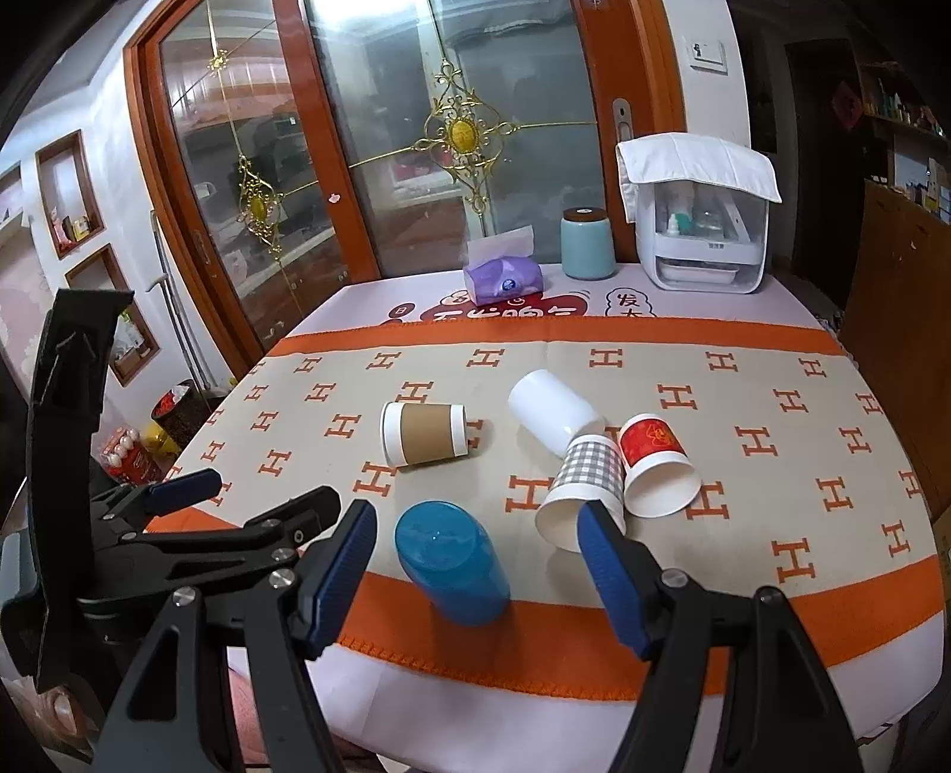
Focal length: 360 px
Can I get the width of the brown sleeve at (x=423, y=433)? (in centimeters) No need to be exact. That'd be about 5cm.
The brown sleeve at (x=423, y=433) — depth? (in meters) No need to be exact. Depth: 0.36m.
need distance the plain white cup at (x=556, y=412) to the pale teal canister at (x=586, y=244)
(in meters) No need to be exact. About 0.44m apart.
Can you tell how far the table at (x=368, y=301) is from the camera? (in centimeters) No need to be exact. Close to 81cm.
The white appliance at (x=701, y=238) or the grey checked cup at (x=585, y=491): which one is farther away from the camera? The white appliance.
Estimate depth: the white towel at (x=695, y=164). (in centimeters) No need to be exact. I'd say 42cm.
